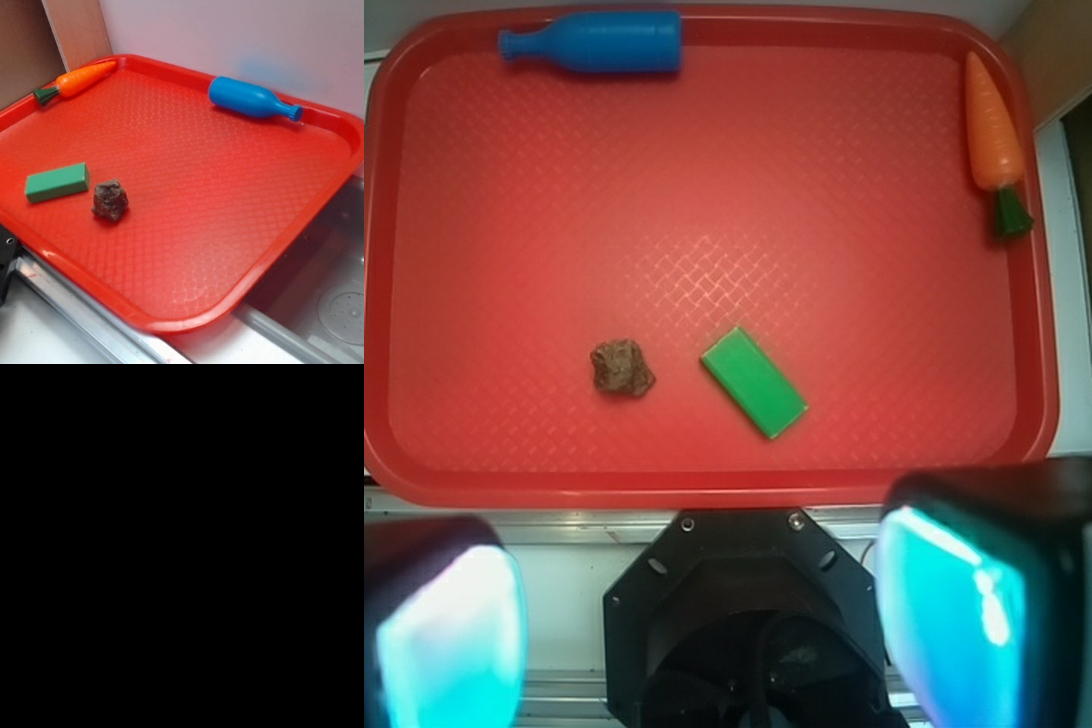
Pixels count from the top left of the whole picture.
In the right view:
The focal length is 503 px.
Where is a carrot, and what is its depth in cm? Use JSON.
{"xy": [992, 125], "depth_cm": 30.9}
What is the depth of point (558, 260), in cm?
31.6
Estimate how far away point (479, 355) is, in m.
0.311
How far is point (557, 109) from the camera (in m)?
0.321
